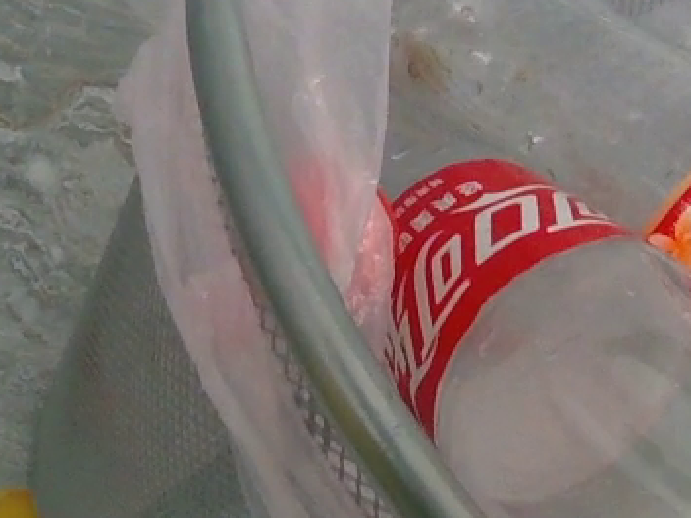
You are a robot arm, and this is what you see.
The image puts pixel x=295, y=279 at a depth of 0.095 meters.
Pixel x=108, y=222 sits 0.405 meters from the camera.
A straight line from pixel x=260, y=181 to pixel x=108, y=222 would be 0.327 meters long.
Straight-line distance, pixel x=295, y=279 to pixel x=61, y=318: 0.303 meters.
